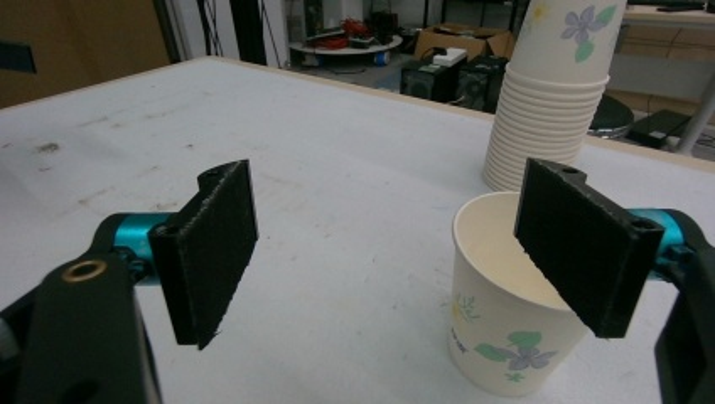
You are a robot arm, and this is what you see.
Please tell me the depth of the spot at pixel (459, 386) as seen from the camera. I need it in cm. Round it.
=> 18 centimetres.
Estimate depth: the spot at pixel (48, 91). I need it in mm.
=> 1516 millimetres.
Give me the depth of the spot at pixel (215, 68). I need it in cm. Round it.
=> 65 centimetres.
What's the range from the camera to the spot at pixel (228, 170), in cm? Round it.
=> 9 centimetres.
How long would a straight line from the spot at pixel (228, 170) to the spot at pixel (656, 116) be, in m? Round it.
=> 2.48 metres.
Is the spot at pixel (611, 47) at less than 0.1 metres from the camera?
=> No.
